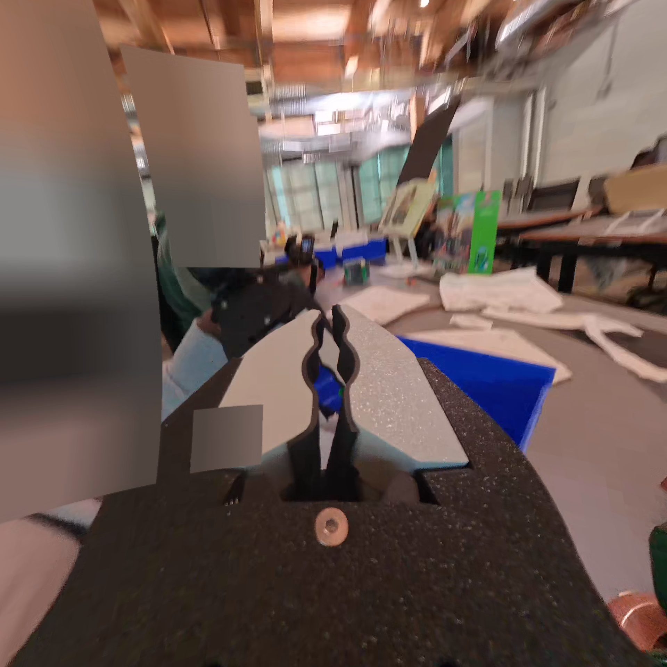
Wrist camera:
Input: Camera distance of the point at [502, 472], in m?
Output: 0.062
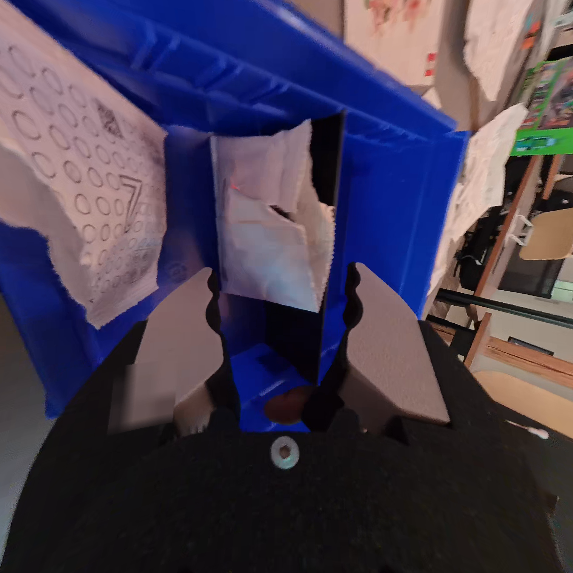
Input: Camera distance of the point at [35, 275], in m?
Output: 0.088
